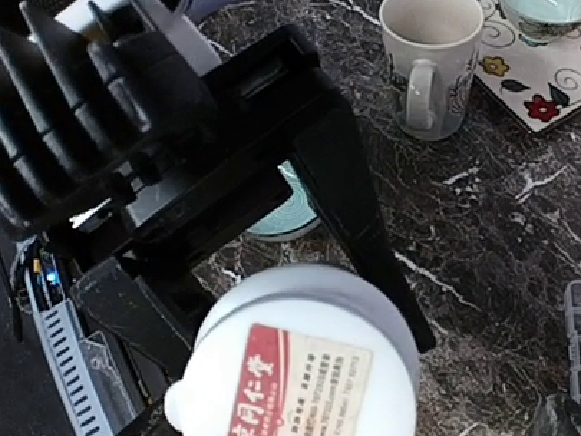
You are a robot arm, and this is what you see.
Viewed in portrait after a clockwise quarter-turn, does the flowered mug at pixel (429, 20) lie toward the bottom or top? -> Bottom
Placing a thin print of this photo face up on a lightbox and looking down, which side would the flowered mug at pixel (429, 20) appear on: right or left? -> Right
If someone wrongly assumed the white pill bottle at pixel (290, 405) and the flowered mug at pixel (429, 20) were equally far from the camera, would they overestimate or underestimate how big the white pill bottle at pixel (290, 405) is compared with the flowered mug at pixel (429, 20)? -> Overestimate
